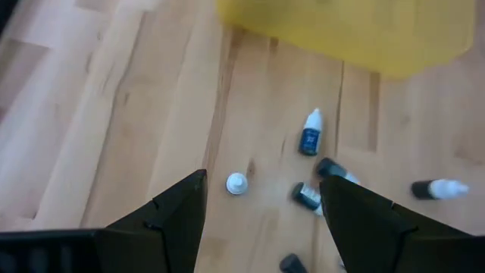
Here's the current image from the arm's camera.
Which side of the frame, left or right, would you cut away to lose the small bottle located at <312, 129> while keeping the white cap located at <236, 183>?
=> right
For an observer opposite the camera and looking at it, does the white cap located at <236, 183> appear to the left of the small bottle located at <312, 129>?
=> no
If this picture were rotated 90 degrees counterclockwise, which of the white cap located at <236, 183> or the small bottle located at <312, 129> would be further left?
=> the small bottle
